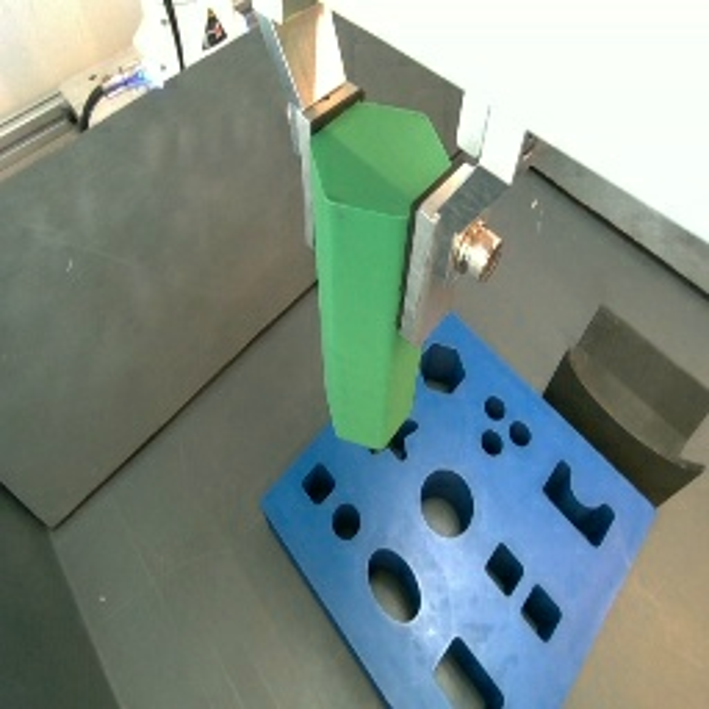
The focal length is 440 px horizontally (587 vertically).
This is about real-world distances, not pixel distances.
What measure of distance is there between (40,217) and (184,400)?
0.176 m

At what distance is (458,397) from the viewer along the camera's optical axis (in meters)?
0.391

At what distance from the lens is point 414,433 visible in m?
0.376

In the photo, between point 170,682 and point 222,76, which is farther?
point 222,76

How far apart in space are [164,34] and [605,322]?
0.687m

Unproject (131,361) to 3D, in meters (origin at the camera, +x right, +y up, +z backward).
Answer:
(-0.197, -0.003, -0.397)

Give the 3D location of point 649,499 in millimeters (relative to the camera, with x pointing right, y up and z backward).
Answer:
(268, -94, -379)

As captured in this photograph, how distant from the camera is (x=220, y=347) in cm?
45.4

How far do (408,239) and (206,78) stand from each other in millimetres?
355

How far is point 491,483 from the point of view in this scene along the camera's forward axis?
356mm

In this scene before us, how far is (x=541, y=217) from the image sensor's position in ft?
1.833

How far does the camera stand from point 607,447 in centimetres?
38.8

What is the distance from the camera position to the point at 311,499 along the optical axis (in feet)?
1.266

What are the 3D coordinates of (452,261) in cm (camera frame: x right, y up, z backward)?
(2.8, 1.9, -11.4)

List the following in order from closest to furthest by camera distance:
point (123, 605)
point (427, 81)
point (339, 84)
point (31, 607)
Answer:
point (339, 84) < point (31, 607) < point (123, 605) < point (427, 81)

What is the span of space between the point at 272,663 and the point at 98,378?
9.29 inches

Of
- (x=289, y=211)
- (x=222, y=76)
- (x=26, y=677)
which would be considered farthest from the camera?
(x=289, y=211)

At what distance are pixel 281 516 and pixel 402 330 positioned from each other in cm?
24.6

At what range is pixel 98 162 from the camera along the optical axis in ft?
1.112

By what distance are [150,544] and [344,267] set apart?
13.65 inches

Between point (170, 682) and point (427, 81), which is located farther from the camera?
point (427, 81)

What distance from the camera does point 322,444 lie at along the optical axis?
374mm

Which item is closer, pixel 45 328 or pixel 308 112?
pixel 308 112
